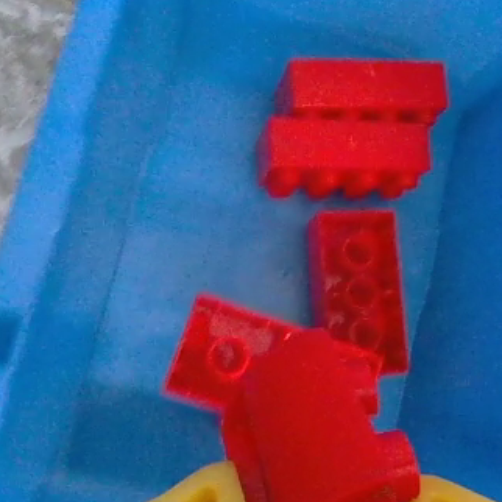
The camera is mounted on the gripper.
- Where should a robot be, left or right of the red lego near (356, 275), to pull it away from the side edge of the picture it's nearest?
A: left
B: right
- A
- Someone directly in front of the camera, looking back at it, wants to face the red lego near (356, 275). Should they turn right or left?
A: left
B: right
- A
